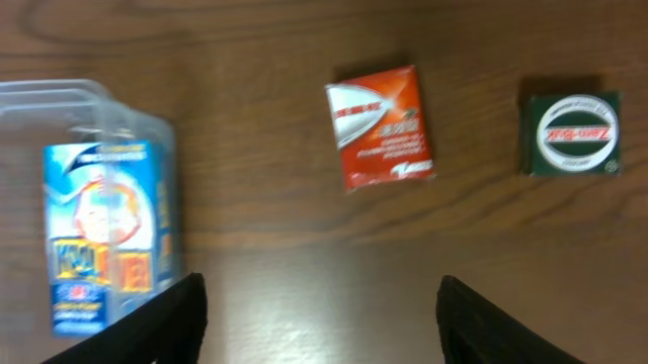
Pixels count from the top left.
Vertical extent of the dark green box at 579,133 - 2.7 cm
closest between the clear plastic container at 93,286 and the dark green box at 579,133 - The dark green box
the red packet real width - 6.7 cm
